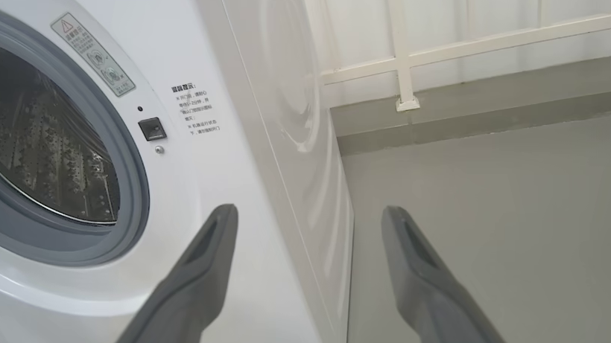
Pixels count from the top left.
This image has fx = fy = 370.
The spot at pixel (331, 70) is how far from the camera, in centimeters? Answer: 124.6 centimetres
Quick one: depth of the spot at pixel (319, 1), in centimeters? Answer: 115.3 centimetres
The spot at pixel (515, 222) — depth, in centimeters? Answer: 75.7 centimetres
Quick one: depth of the spot at pixel (55, 245), in centimeters? Answer: 49.3 centimetres
what depth is the spot at pixel (279, 114) at
(Unit: centimeters) Answer: 42.0 centimetres
What's the camera's distance to the spot at pixel (489, 30), in centimeters? Answer: 112.2 centimetres
How far into the scene is the spot at pixel (463, 27), counting from the camera, in centimeters? Answer: 113.0 centimetres
